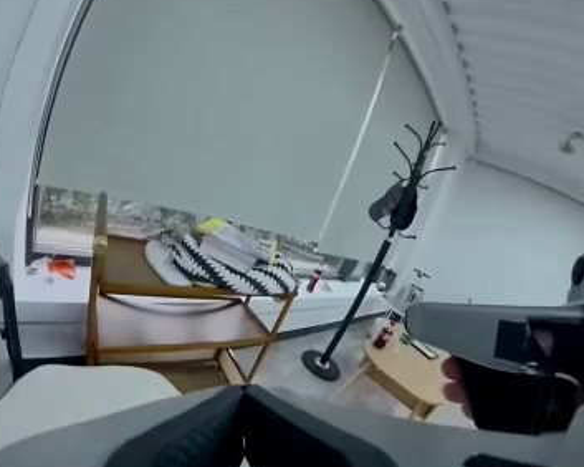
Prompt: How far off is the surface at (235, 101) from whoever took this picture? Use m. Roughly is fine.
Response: about 1.07 m

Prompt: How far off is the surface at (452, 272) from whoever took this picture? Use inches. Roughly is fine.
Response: about 133 in

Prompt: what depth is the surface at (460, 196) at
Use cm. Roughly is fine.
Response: about 351 cm

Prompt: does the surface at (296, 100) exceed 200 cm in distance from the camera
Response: no

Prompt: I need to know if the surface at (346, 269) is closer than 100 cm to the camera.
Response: no

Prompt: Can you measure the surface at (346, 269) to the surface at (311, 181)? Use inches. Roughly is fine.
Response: about 50 in

